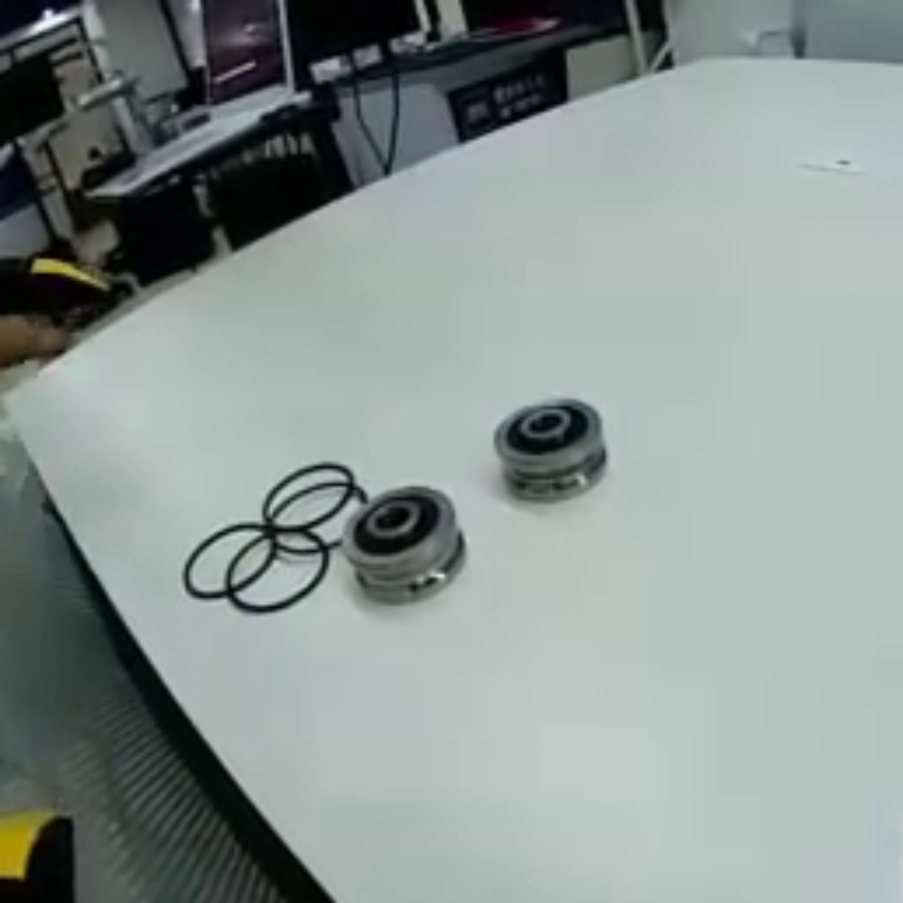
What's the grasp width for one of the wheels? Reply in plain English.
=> Probably around 39 millimeters.
